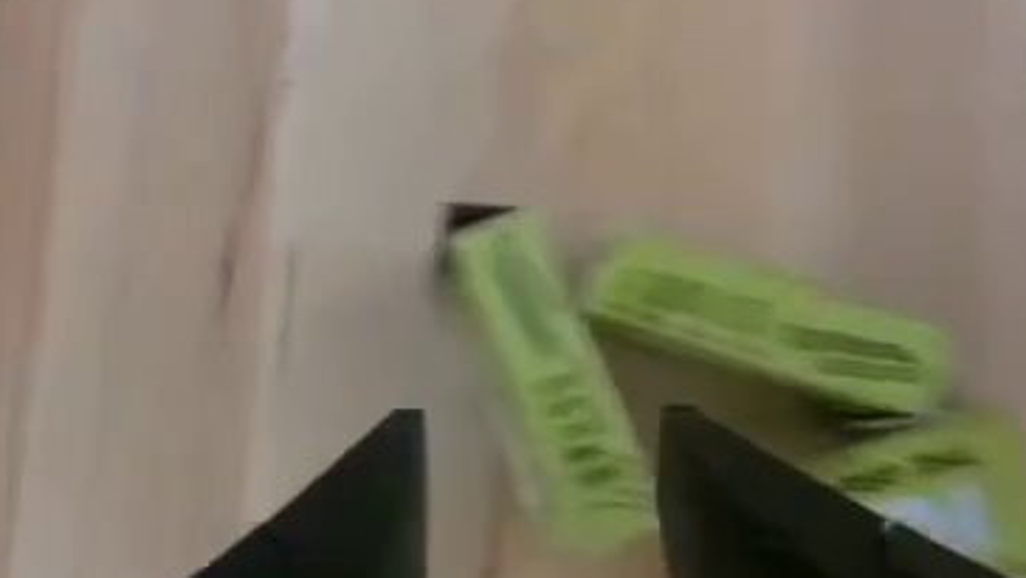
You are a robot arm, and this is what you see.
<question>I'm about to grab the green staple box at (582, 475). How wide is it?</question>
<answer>about 1.7 cm</answer>
